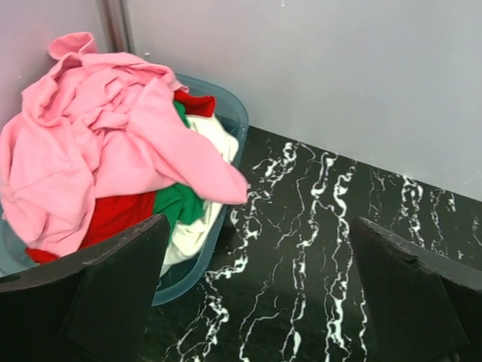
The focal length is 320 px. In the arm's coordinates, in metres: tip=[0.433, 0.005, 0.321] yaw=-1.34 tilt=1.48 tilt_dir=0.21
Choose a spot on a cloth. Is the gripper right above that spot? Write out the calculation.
Cloth: at (97, 126)
Going straight down, the gripper lands at: (215, 340)
Offset right in the image ~ -0.149 m
Offset up in the image ~ 0.170 m
Image right, in the arm's axes = (cos(yaw), sin(yaw)) = (cos(-1.34), sin(-1.34)) = (0.229, -0.973)
Image up, in the arm's axes = (-sin(yaw), cos(yaw)) = (0.973, 0.229)
Move = offset right * image right + offset up * image up = -0.149 * (0.229, -0.973) + 0.170 * (0.973, 0.229) = (0.131, 0.184) m
Goal = tip + move = (0.433, 0.005) + (0.131, 0.184) = (0.564, 0.189) m
Distance to move = sqrt(0.131**2 + 0.184**2) = 0.226 m
Lined up (within 0.02 m)? 0.226 >= 0.02, so no
